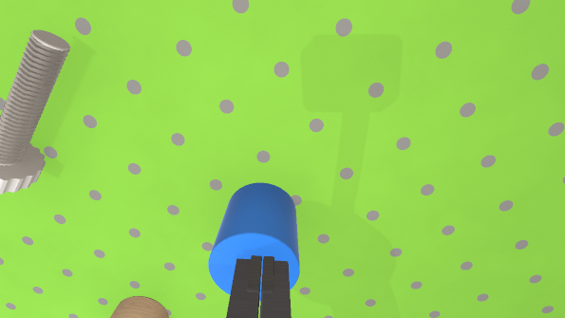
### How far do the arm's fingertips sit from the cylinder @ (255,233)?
It measures 20mm.

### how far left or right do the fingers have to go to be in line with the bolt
Probably 135mm to the left.

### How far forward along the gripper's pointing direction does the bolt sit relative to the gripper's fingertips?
I'd say 39mm.

